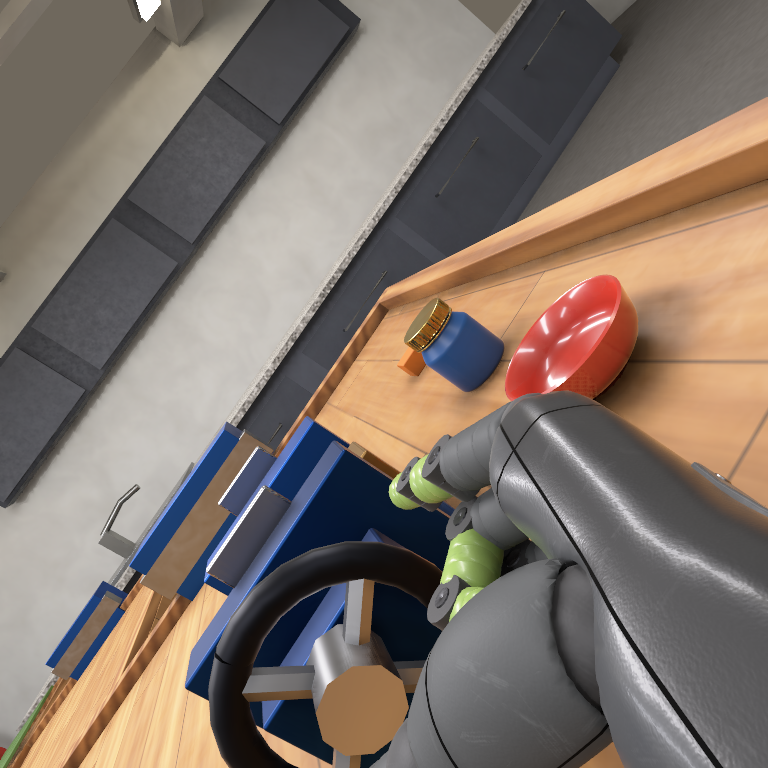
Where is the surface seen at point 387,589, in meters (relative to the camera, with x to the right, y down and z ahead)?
(0.002, 0.097, 0.277)

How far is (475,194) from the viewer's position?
4.398 metres

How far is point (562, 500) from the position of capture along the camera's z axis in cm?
10.4

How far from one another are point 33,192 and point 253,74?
2098mm

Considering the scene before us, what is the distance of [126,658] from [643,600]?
65.28 inches

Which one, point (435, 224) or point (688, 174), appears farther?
point (435, 224)

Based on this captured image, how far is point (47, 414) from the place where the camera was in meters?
4.785

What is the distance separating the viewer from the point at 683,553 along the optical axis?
78mm

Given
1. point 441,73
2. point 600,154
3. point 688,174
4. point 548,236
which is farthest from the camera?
point 441,73

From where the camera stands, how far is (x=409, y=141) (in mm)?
5614

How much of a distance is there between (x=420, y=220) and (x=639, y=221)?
155.20 inches

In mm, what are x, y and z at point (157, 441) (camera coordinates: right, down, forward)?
(-2007, 509, 5197)

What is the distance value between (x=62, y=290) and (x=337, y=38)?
126.62 inches

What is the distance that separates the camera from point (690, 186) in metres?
0.436

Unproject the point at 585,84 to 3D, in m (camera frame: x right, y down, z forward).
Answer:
(1.570, -2.333, 4.570)

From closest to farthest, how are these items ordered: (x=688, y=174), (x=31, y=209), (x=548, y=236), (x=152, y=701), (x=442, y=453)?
1. (x=442, y=453)
2. (x=688, y=174)
3. (x=548, y=236)
4. (x=152, y=701)
5. (x=31, y=209)

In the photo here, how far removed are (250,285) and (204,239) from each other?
554 millimetres

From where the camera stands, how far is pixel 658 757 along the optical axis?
0.069m

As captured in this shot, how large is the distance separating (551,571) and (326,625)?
20.4 centimetres

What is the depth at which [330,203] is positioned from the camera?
5.464 metres

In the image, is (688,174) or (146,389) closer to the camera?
(688,174)

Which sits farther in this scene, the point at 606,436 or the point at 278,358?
the point at 278,358

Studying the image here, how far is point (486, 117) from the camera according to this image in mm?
4393
